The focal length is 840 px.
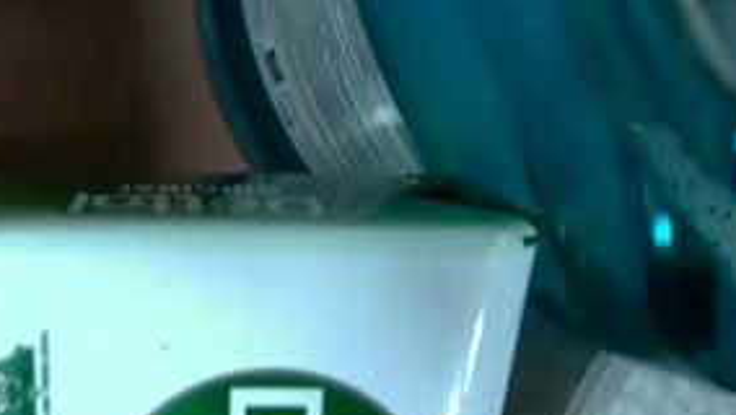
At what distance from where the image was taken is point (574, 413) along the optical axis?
0.13 meters

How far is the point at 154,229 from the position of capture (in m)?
0.06

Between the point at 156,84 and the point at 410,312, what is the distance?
138 mm

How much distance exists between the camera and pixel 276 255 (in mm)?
62

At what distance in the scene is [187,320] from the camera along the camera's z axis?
0.201ft

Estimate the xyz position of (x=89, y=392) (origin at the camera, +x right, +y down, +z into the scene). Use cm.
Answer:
(-2.1, 1.4, 6.0)

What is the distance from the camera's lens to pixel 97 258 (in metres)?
0.06

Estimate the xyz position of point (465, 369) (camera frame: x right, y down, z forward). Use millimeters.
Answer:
(7, 13, 67)

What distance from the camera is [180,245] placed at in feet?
0.20

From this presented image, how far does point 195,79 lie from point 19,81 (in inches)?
1.55

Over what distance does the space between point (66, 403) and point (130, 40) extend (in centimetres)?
14.0

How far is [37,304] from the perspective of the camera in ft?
0.19

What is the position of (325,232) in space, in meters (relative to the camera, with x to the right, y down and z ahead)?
(-0.003, 0.002, 0.063)

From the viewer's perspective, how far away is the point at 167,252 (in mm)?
60

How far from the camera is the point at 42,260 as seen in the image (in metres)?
0.06
